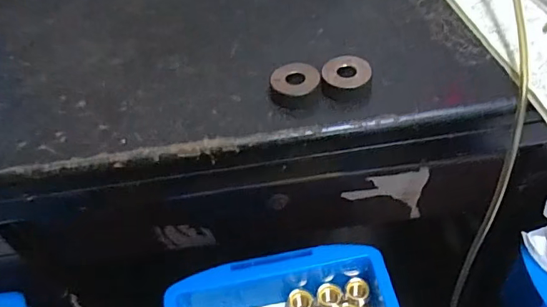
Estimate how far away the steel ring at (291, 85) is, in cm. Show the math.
Endpoints: (268, 83), (320, 83)
Physical size ~ 4.2 cm
Size in the image = 320 - 268 = 52 px
Focal length ~ 480 px
Distance from the camera = focal length * physical size / size in the image = 480 * 4.2 / 52 = 38.8 cm
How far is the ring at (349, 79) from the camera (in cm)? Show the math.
Endpoints: (320, 74), (373, 74)
Physical size ~ 4.3 cm
Size in the image = 373 - 320 = 53 px
Distance from the camera = focal length * physical size / size in the image = 480 * 4.3 / 53 = 38.9 cm
